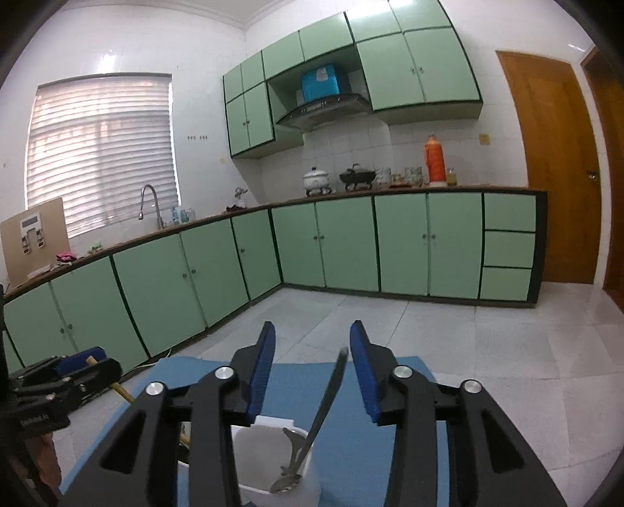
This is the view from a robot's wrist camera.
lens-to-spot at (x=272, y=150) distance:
2.32 m.
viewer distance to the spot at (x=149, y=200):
1.58 m.
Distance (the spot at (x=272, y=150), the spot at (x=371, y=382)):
2.62 m.
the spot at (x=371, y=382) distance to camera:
0.08 m.
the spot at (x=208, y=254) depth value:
1.56 m.
